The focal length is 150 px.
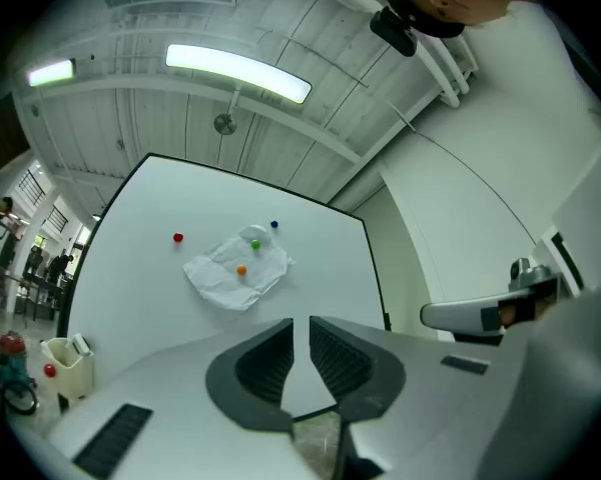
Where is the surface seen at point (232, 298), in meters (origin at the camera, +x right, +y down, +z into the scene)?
(-0.192, 0.165, 0.391)

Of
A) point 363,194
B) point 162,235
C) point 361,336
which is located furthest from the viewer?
point 363,194

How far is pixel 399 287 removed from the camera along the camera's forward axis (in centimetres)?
130.3

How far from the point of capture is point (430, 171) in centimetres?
104.1

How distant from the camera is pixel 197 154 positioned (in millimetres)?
1446

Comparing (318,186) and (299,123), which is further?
(318,186)

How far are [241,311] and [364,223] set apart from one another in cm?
84.9

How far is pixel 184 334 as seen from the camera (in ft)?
0.952

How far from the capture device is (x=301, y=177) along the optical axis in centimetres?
204.1

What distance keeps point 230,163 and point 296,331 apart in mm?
1979

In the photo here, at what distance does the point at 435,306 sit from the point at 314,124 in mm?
1747

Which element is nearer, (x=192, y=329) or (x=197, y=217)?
(x=192, y=329)

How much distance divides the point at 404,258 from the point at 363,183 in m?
1.064

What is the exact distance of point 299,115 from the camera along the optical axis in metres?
1.272

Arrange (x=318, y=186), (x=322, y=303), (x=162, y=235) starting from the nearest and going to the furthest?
(x=162, y=235) < (x=322, y=303) < (x=318, y=186)

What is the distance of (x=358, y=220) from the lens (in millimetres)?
907

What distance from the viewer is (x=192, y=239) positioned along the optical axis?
413 millimetres

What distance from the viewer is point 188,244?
400mm

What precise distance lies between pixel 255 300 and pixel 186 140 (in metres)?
1.902

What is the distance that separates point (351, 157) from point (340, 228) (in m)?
1.263

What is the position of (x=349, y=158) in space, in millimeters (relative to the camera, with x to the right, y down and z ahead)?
(564, -957, 1597)

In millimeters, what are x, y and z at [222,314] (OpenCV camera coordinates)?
(-212, 203, 361)

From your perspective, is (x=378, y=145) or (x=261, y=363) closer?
(x=261, y=363)
